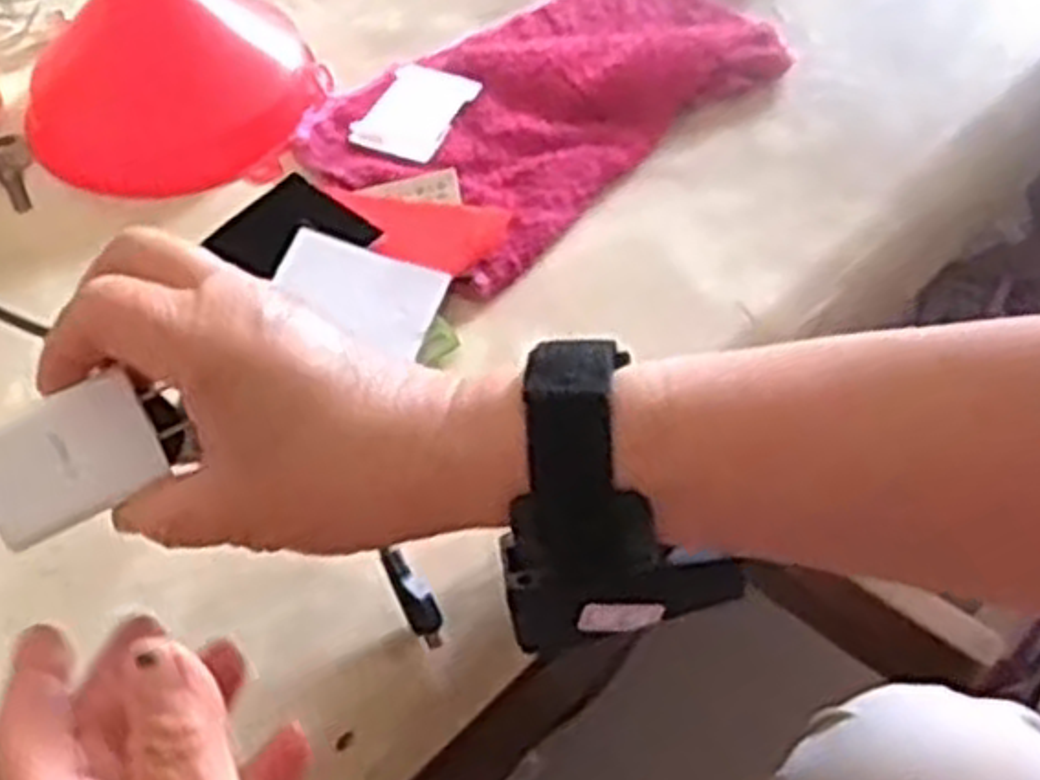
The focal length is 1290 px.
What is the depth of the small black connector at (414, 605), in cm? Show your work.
Edge pixels: (392, 548), (439, 647)
Real span ≈ 3.4 cm
Span in the image = sqrt((439 - 392)^2 + (647 - 548)^2) = 110 px
Distance = focal length * real span / span in the image = 1290 * 3.4 / 110 = 39.9 cm
